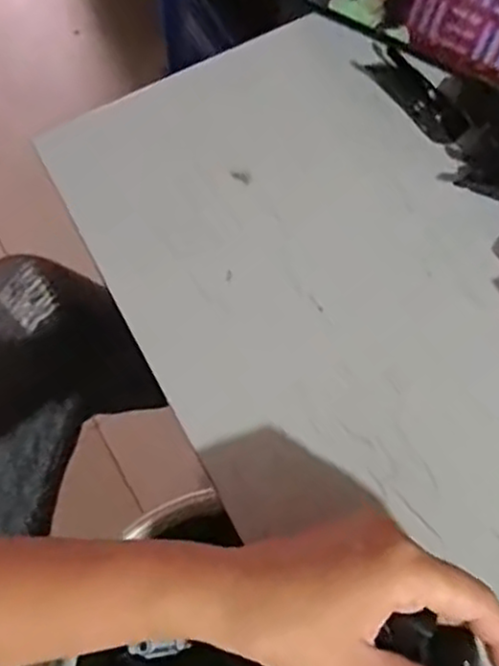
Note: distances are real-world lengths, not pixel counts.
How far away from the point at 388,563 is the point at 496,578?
0.291ft

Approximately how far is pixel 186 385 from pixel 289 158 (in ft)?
0.466

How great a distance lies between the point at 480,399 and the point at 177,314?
16.1cm

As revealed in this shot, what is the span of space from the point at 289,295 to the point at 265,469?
0.093 meters

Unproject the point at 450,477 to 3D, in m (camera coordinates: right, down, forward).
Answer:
(0.099, 0.072, 0.355)

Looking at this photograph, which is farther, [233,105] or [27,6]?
[27,6]

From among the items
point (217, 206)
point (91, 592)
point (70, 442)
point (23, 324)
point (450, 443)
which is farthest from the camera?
point (70, 442)

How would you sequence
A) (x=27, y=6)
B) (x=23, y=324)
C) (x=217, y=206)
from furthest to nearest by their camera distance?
(x=27, y=6) → (x=23, y=324) → (x=217, y=206)

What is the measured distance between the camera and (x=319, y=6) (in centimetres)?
43.5

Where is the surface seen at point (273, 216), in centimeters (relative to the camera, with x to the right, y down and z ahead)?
(1.3, -6.3, 40.4)

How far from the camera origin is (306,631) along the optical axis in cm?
27.8

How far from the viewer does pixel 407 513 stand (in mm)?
347

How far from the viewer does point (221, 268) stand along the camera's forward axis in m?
0.390

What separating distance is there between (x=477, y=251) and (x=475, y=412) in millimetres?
89

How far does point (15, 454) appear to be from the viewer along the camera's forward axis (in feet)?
1.590

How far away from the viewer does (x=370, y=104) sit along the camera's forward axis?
16.59 inches

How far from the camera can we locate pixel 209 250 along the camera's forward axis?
0.391 meters

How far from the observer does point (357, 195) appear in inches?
16.17

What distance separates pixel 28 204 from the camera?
119.3 centimetres

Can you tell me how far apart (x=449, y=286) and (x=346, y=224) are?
6.5cm

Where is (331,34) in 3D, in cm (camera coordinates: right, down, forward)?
(4.8, -17.1, 43.1)

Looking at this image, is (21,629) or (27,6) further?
(27,6)

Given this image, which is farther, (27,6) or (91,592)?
(27,6)
